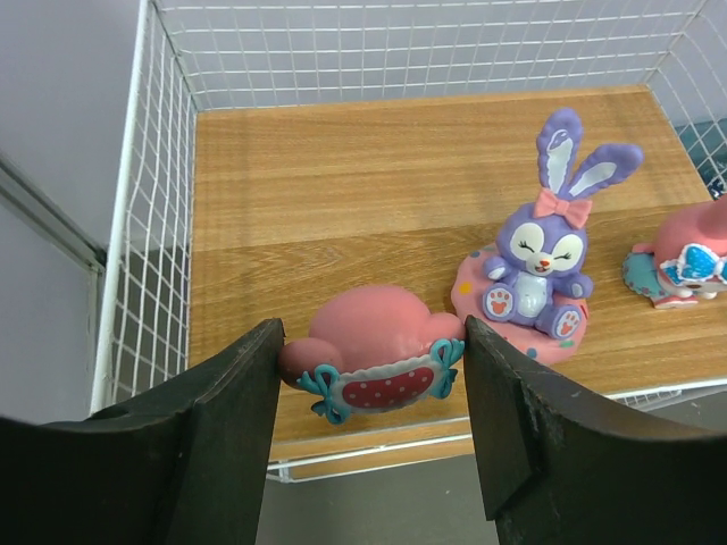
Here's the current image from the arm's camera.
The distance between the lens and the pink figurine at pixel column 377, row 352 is 12 cm.
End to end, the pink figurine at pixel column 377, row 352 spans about 6 cm.
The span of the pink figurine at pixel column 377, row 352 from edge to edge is 4 cm.
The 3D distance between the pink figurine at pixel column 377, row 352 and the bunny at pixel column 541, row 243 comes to 9 cm.
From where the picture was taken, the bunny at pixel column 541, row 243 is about 18 cm away.
